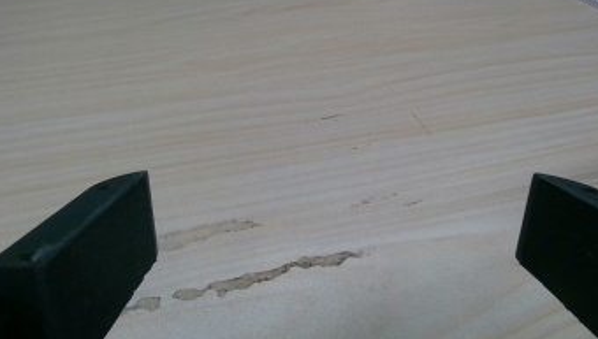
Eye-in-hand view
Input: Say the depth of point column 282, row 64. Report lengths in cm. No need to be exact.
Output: 24 cm
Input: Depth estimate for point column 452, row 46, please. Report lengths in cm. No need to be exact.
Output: 26 cm
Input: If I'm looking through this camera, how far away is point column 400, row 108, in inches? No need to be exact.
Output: 8 in
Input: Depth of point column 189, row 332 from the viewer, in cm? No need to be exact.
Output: 12 cm
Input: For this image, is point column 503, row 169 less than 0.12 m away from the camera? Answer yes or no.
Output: no
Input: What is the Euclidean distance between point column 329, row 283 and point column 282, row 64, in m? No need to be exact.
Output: 0.15 m
